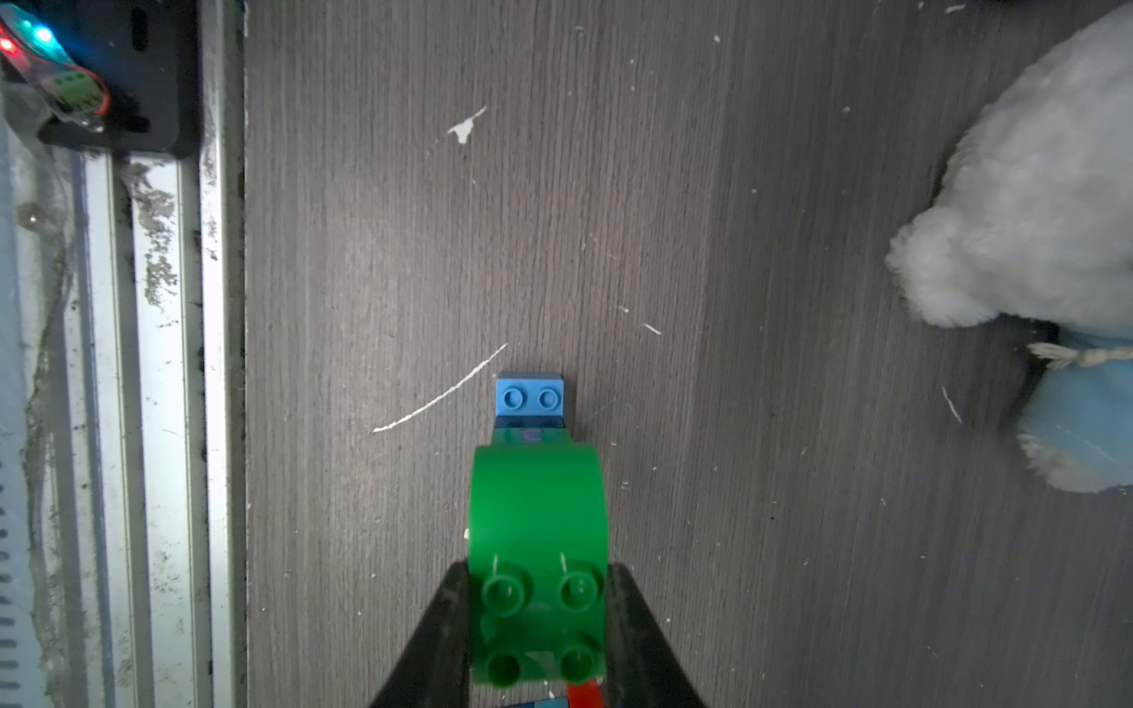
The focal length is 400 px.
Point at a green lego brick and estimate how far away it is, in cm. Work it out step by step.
Position in the image: (537, 502)
Edge pixels: (468, 563), (607, 558)
Size in the image = sqrt((607 - 468)^2 + (563 - 558)^2) = 139 px
Real size: about 3.1 cm
Depth = focal length * real size / size in the image = 400 * 3.1 / 139 = 8.9 cm
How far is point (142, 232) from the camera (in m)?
0.18
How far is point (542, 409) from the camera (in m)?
0.18
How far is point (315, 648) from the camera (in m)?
0.21
